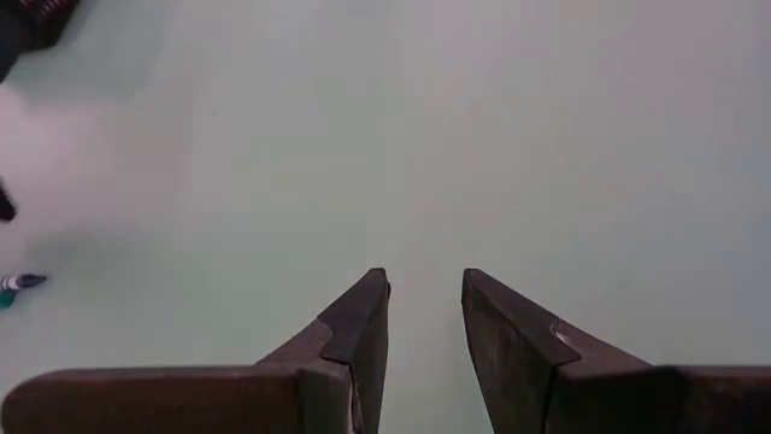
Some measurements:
fingertip-to-teal-tipped crayon at <18, 283> distance ... 26.2 cm
